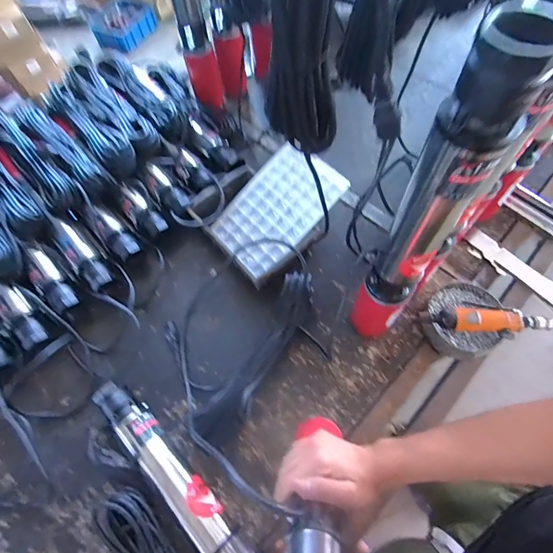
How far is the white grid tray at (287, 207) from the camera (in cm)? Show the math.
Opposite edges: (331, 166), (237, 265)
Actual span ≈ 29.5 cm
Span in pixels = √((331 - 237)² + (265 - 166)²) = 137 px
Focal length ≈ 340 px
Depth = focal length · actual span / span in pixels = 340 · 29.5 / 137 = 73.2 cm
